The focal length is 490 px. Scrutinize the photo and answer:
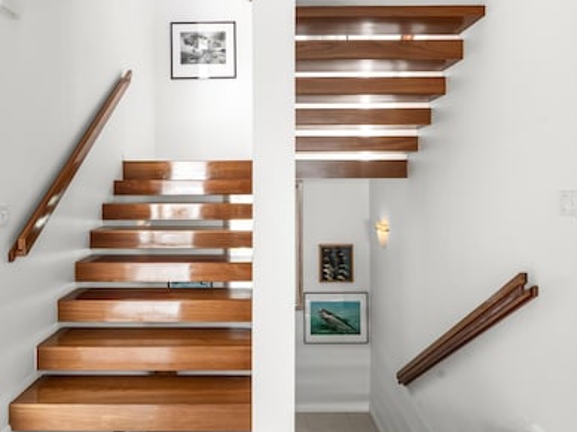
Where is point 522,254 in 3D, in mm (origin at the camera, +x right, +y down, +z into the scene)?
(1183, 192, 2491)

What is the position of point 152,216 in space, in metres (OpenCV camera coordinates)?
(-1.06, 0.00, 3.82)

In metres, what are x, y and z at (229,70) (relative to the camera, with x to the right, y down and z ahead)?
(-0.64, -1.60, 5.31)

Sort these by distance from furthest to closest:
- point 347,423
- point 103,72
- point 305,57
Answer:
point 347,423 > point 103,72 > point 305,57

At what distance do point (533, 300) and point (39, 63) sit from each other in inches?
111

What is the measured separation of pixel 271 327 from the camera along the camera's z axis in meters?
2.29

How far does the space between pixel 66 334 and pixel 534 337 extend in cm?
256

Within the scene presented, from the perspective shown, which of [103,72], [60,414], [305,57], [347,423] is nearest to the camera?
[60,414]

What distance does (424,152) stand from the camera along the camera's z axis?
12.6 feet

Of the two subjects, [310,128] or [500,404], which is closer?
[500,404]

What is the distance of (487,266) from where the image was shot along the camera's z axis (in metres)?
2.88

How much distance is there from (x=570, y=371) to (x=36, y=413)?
2450 millimetres

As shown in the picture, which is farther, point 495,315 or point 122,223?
point 122,223

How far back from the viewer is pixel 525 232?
2.46 metres

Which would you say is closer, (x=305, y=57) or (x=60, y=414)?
(x=60, y=414)

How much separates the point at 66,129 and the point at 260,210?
61.2 inches

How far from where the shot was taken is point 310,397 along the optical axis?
5.71 m

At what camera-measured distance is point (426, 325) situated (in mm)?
3874

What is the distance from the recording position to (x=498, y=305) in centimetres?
251

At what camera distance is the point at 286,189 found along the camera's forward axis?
7.42ft

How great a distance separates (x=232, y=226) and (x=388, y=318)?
1795 mm

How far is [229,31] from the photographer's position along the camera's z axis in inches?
208

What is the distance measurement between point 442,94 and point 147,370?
8.47 feet
